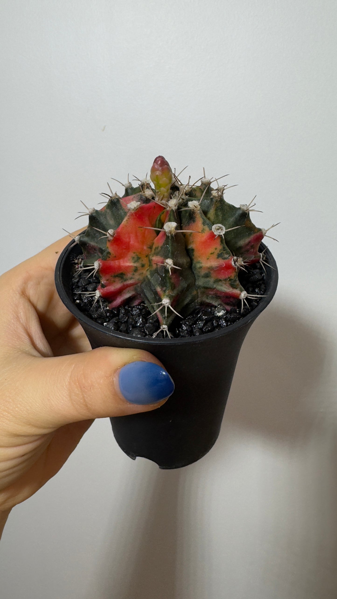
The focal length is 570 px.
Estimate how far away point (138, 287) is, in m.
0.139
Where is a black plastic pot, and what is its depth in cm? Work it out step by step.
Location: (188, 375)
Edge pixels: (71, 242), (210, 448)
Span in pixels = √((210 − 71)² + (448 − 242)²) = 249 px
Actual span ≈ 6.7 cm
Distance = focal length × actual span ÷ span in pixels = 570 × 6.7 ÷ 249 = 15.3 cm
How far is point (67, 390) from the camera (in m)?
0.132
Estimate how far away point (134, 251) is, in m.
0.133
